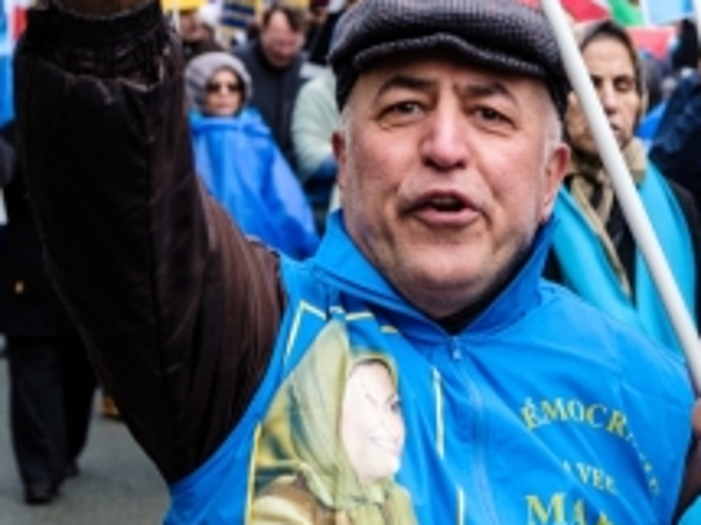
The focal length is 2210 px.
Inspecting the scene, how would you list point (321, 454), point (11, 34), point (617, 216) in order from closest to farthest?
point (321, 454), point (617, 216), point (11, 34)

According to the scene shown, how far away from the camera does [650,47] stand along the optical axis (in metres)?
14.0

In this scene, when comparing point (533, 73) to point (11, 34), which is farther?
point (11, 34)

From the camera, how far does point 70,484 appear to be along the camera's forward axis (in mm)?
9052

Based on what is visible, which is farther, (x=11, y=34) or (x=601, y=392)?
(x=11, y=34)

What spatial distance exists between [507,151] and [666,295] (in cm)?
24

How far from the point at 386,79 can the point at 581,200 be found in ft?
8.51

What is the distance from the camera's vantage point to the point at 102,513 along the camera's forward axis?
8506mm

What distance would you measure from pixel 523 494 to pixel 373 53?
517mm

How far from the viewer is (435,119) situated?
7.94 ft

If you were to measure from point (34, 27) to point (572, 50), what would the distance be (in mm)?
596

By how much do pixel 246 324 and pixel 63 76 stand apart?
13.7 inches

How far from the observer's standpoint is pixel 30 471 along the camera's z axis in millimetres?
8638

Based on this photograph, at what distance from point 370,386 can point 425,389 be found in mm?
59

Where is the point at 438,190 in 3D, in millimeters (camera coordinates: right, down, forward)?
(95, -78, 2380)

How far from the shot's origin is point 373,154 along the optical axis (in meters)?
2.43

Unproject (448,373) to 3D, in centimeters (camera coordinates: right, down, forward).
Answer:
(10, 12, 235)

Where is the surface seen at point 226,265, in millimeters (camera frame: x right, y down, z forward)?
(-127, 3, 2272)

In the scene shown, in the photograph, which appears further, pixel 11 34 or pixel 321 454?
pixel 11 34

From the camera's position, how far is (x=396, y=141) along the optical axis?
243 cm

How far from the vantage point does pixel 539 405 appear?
2361mm

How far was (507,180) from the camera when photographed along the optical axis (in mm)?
2421

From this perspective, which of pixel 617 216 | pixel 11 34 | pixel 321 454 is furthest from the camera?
pixel 11 34
